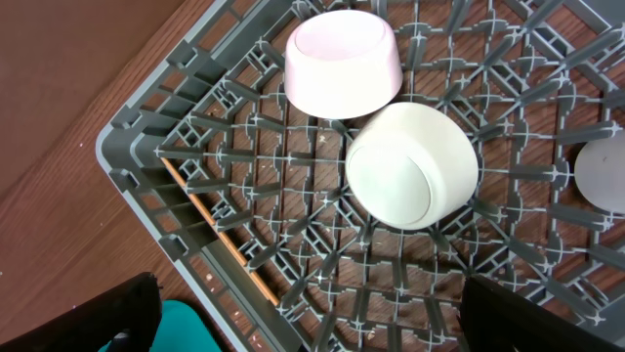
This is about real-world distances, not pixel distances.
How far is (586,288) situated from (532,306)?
0.343m

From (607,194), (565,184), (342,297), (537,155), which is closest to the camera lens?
(607,194)

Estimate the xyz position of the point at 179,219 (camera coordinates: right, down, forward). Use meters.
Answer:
(-0.154, 0.053, 0.372)

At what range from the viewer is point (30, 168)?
50.6cm

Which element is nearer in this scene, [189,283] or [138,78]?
[189,283]

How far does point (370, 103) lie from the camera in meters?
0.280

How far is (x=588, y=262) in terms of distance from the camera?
0.315 m

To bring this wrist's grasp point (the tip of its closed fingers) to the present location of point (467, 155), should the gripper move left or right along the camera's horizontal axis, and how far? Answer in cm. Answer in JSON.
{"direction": "right", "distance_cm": 12.8}

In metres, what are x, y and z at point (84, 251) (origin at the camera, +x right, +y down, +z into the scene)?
(-0.349, 0.119, 0.486)

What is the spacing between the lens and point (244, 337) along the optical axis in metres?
0.319

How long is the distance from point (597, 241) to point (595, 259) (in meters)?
0.018

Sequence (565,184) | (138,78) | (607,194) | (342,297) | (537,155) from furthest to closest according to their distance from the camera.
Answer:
(138,78)
(342,297)
(537,155)
(565,184)
(607,194)

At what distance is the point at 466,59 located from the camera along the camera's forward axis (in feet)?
1.141

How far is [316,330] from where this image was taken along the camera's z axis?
15.53 inches

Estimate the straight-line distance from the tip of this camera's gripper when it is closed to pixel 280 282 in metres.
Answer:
0.329

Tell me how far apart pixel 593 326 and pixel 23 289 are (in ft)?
2.553

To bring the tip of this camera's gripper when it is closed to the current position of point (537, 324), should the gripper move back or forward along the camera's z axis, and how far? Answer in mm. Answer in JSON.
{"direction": "back", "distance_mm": 30}

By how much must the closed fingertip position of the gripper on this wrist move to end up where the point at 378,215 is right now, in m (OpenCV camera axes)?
(0.064, 0.003, 0.202)

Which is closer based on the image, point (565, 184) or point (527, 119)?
point (565, 184)

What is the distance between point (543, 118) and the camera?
0.333 meters

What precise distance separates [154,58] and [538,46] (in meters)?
0.472

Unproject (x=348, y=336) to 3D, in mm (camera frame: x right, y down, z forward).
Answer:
(47, 198, 385)

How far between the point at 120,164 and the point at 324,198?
0.237m

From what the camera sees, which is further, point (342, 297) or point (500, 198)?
point (342, 297)

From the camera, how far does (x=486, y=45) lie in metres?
0.337

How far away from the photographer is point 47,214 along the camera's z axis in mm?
502

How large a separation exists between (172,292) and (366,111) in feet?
1.221
